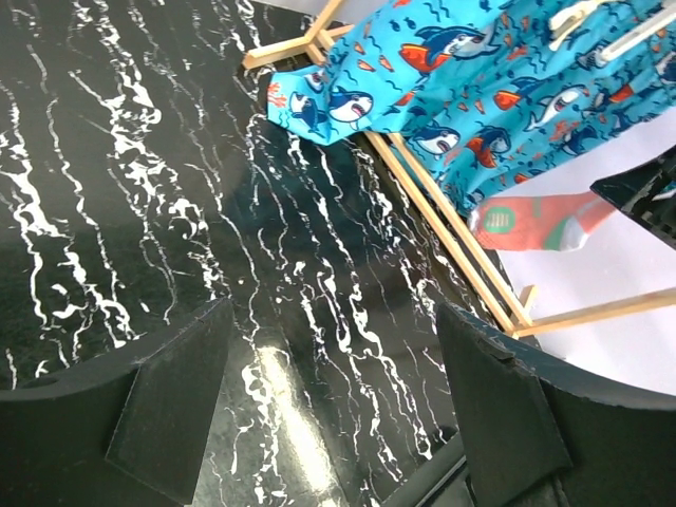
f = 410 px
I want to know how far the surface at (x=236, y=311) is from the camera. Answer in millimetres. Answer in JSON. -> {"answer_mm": 436}
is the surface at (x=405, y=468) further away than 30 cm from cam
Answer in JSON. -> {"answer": true}
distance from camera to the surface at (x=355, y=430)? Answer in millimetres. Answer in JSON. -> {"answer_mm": 475}
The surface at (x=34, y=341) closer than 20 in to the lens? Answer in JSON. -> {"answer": true}
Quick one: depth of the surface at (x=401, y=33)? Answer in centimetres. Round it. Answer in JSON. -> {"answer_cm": 47}
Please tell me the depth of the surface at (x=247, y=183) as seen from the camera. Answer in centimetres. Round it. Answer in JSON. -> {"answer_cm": 50}
